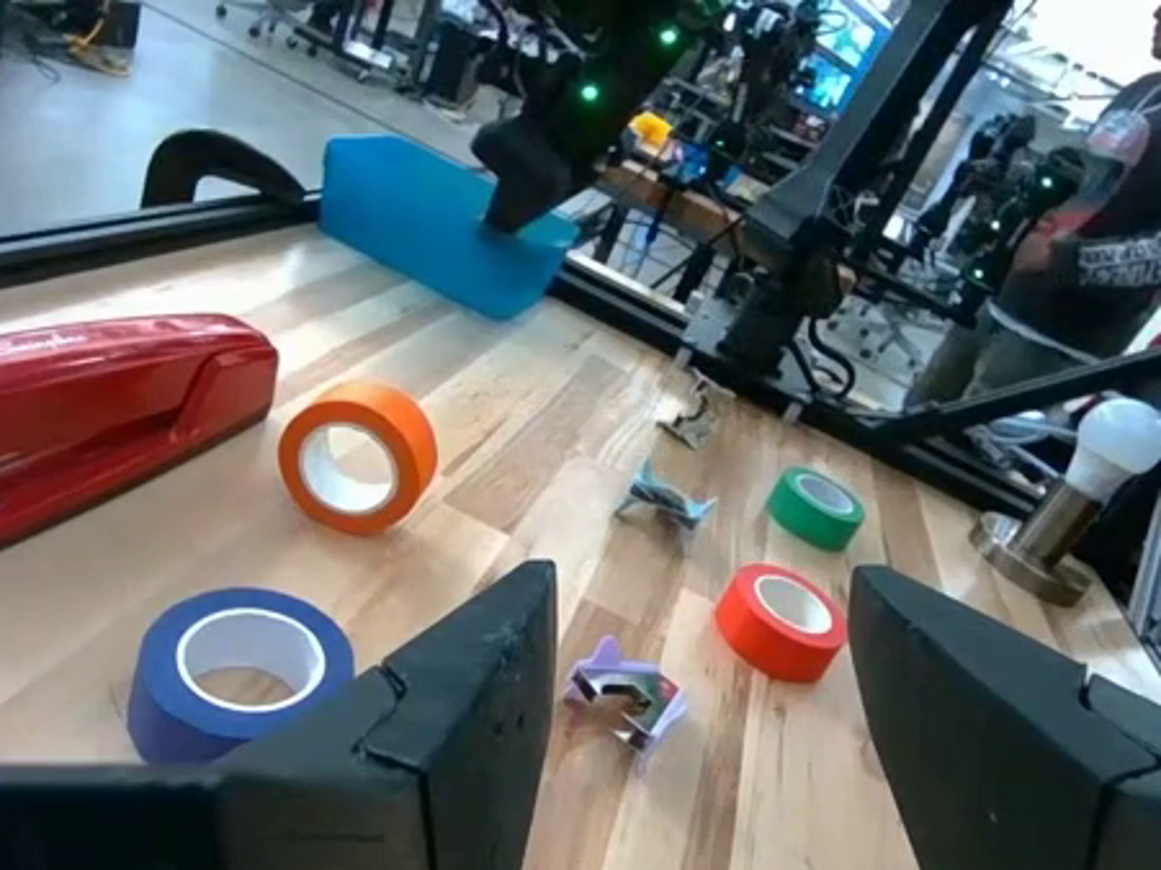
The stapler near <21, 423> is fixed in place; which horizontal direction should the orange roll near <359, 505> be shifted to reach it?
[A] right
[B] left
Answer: [B] left
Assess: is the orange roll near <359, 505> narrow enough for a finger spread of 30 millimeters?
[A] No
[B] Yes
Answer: [A] No
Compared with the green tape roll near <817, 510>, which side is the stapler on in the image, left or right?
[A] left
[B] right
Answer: [A] left
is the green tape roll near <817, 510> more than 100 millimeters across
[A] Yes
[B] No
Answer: [B] No
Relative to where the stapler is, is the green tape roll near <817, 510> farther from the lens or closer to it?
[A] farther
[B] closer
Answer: [A] farther
